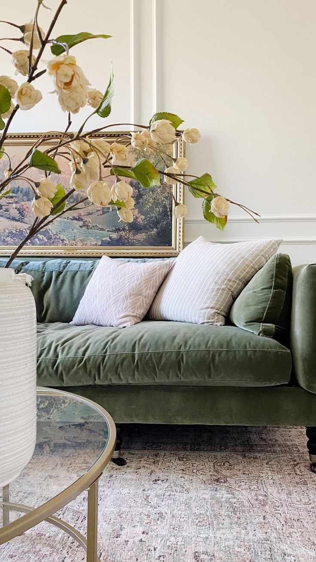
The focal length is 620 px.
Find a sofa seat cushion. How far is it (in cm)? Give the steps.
Pixel: (159, 356)
Edge pixels: (37, 352), (289, 358)
Span in the image = √((289 − 37)² + (358 − 352)²) = 252 px
Physical span ≈ 85.7 cm
Depth = focal length × physical span / span in the image = 620 × 85.7 / 252 = 210.8 cm
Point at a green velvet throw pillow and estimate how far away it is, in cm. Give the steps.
Pixel: (266, 299)
Edge pixels: (253, 332), (286, 255)
Span in the image = √((286 − 253)² + (332 − 255)²) = 84 px
Physical span ≈ 29.9 cm
Depth = focal length × physical span / span in the image = 620 × 29.9 / 84 = 220.7 cm
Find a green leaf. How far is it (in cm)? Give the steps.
Pixel: (73, 41)
Edge pixels: (50, 47), (111, 35)
Span in the image = √((111 − 50)² + (47 − 35)²) = 62 px
Physical span ≈ 10.8 cm
Depth = focal length × physical span / span in the image = 620 × 10.8 / 62 = 108.0 cm
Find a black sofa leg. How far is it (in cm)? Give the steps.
Pixel: (118, 450)
Edge pixels: (117, 425), (118, 465)
Span in the image = √((118 − 117)² + (465 − 425)²) = 40 px
Physical span ≈ 13.8 cm
Depth = focal length × physical span / span in the image = 620 × 13.8 / 40 = 213.9 cm
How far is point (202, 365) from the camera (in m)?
2.081
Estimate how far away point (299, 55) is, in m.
3.204
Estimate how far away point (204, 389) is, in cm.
213.1
